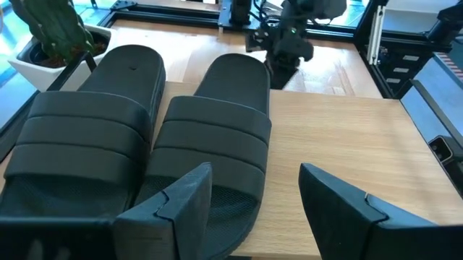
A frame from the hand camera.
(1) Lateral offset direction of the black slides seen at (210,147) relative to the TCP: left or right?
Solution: It's left for the black slides seen at (210,147).
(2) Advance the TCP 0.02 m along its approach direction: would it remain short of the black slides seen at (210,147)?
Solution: yes
